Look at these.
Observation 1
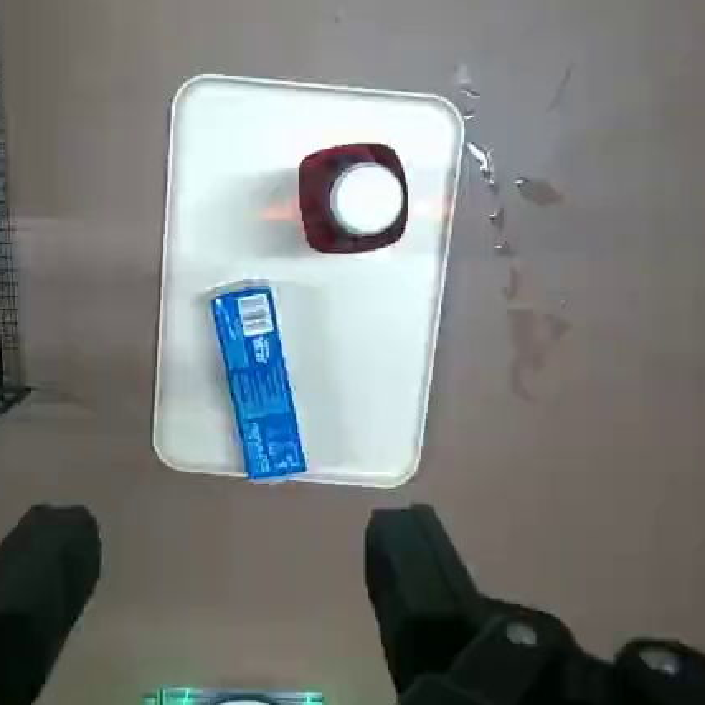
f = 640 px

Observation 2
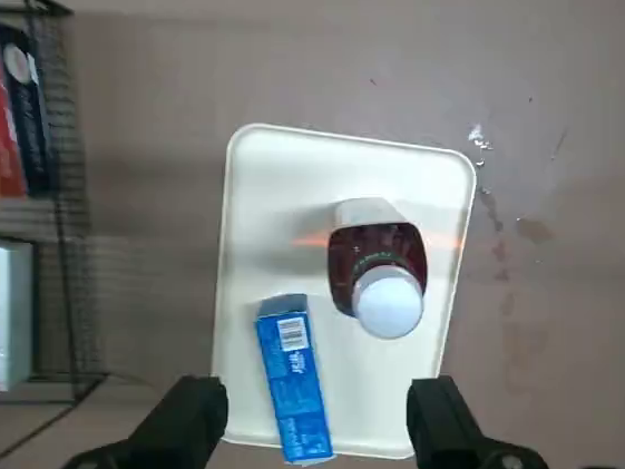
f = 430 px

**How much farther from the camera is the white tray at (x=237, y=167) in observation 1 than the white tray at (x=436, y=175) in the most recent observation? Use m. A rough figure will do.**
0.12 metres

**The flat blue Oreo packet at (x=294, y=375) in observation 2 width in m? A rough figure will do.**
Roughly 0.05 metres

